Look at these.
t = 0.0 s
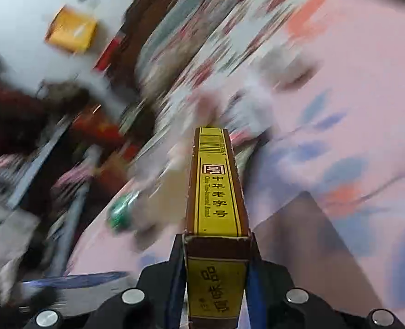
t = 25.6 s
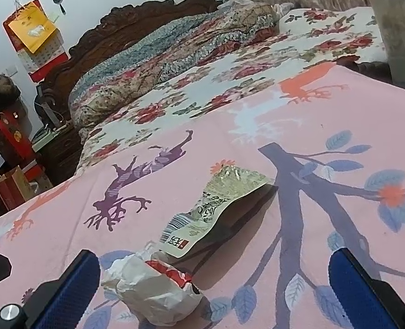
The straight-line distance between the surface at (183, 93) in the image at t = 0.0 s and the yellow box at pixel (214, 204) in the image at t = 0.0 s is 4 feet.
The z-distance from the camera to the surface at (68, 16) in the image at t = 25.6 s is 7 feet.
